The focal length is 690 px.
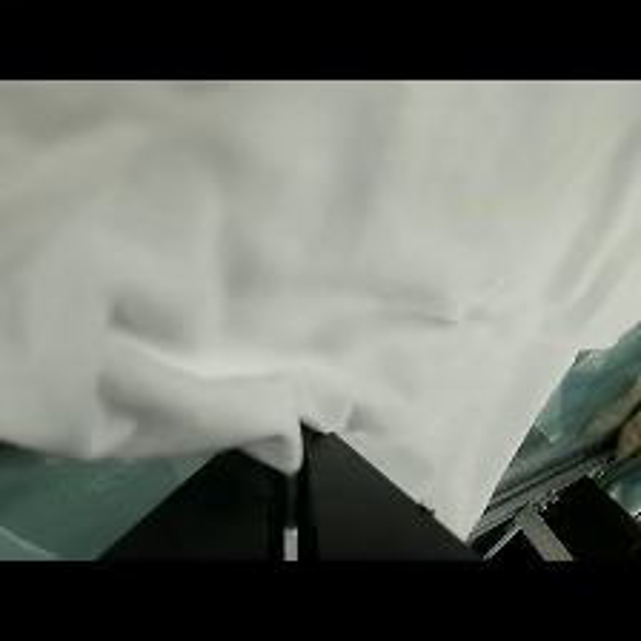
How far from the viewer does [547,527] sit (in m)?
0.578
